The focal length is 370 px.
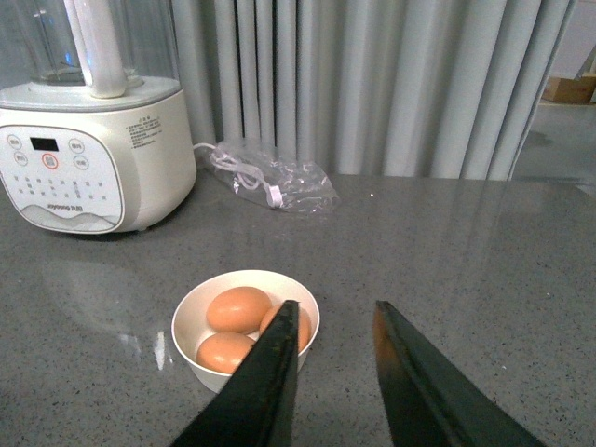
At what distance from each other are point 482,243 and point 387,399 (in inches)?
18.34

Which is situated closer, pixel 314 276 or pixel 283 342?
pixel 283 342

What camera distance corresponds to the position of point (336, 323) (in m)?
0.360

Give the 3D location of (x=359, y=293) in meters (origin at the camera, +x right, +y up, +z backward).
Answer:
(0.066, -0.071, -0.398)

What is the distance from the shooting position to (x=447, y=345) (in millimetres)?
340

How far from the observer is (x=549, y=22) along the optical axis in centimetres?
54.1

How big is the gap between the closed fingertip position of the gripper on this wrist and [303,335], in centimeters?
20.7

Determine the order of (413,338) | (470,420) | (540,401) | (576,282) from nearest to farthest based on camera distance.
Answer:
(470,420), (413,338), (540,401), (576,282)

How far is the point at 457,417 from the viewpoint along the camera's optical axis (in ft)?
0.199

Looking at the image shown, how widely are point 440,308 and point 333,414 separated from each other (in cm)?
16.8

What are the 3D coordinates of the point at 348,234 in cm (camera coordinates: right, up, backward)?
(6.8, -0.8, -50.7)

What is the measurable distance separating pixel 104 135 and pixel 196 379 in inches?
10.66

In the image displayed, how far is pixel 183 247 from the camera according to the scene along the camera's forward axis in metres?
0.472

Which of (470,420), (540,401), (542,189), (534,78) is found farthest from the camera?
(542,189)

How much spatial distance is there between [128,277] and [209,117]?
36.3 centimetres

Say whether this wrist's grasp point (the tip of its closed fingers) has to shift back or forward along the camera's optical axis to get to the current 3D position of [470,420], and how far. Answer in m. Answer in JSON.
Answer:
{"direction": "back", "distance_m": 0.040}

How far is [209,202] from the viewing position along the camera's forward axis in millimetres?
581

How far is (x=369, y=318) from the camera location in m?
0.368

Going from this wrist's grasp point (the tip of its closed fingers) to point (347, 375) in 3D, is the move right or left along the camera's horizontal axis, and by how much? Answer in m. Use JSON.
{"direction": "right", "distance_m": 0.033}

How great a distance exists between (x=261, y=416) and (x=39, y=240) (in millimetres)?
536

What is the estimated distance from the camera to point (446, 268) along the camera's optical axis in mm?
442

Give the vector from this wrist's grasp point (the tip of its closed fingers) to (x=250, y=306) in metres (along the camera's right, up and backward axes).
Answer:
(-0.049, -0.046, -0.222)

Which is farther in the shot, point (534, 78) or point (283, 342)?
point (534, 78)

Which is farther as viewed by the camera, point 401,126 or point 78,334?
point 401,126

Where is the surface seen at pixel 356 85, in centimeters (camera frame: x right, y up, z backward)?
(9.7, 24.2, -62.6)

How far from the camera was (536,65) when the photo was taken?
22.67 inches

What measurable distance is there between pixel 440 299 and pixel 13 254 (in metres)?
0.507
